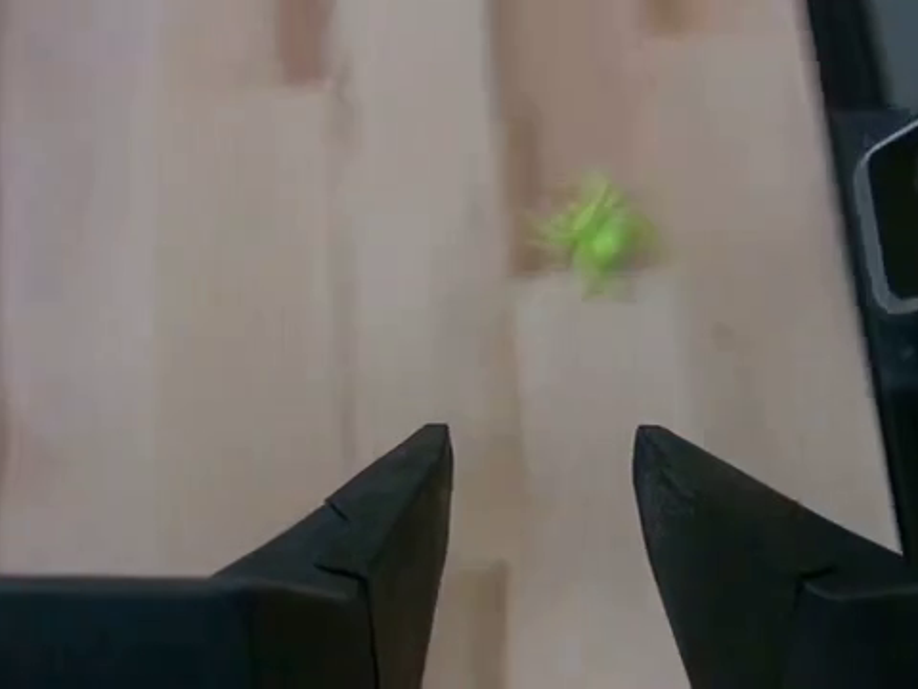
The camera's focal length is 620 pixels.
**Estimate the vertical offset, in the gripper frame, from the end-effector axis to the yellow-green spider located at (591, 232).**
up: 2.8 cm

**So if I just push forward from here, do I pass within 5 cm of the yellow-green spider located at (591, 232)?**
yes

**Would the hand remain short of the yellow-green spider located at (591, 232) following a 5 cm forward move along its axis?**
yes

